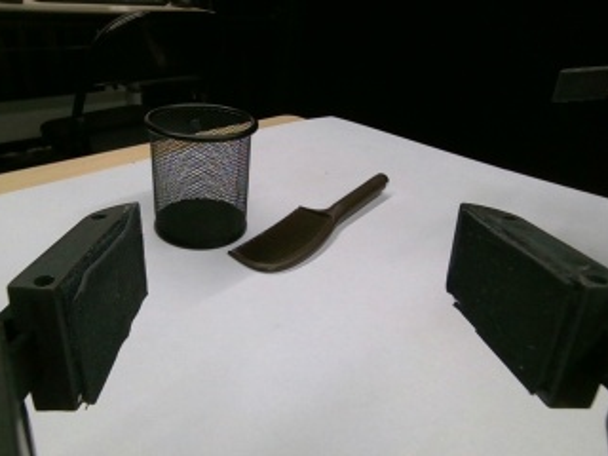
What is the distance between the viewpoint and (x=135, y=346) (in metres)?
0.243

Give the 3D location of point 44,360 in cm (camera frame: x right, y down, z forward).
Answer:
(-4.7, 2.4, 7.1)

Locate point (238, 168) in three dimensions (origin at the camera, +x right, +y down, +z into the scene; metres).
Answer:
(-0.052, -0.047, 0.323)

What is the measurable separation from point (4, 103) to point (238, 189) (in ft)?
4.968

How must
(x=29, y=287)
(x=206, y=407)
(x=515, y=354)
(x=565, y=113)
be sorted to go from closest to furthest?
(x=29, y=287), (x=515, y=354), (x=206, y=407), (x=565, y=113)

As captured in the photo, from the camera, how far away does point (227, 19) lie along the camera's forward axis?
1304 mm

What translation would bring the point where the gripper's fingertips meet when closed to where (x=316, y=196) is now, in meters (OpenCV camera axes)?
(0.012, -0.036, 0.340)

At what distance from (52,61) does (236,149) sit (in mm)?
1697

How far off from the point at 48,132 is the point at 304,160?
0.977 m

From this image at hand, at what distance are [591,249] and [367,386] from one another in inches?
12.20

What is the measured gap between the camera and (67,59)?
1.601 meters

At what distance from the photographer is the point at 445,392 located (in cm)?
24.7

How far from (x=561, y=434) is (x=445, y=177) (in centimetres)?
36.3

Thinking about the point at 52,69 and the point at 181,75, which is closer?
the point at 181,75

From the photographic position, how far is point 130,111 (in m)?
1.337

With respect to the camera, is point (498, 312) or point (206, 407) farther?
point (206, 407)

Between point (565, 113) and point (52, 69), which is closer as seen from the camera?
point (565, 113)

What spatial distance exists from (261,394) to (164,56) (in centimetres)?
104.7

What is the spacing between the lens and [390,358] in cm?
26.5

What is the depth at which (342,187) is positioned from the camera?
48.4cm

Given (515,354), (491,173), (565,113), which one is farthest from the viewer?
(565,113)

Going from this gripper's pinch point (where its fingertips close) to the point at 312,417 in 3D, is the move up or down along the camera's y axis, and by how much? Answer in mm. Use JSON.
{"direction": "down", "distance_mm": 99}

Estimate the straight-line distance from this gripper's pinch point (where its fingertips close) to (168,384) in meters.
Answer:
0.161

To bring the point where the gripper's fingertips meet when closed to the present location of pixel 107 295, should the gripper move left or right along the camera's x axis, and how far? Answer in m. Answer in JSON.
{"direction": "left", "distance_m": 0.043}

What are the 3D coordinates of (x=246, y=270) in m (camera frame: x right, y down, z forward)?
(-0.046, 0.034, 0.324)

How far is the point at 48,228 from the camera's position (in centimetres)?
33.8

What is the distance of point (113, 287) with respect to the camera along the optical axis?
87 millimetres
